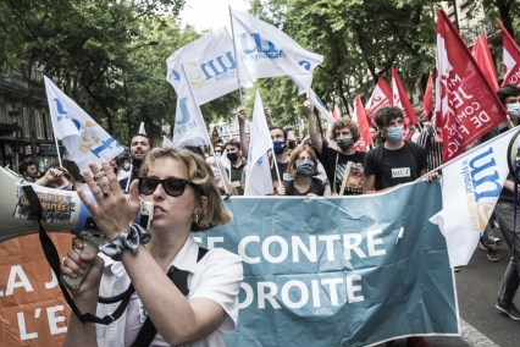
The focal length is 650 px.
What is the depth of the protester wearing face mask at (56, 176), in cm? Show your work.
Edges: (35, 180), (81, 186)
Physical span ≈ 38.2 cm
Span in pixels = √((81 − 35)² + (186 − 180)²) = 46 px
Distance from the camera = focal length × physical span ÷ span in pixels = 650 × 38.2 ÷ 46 = 539.8 cm
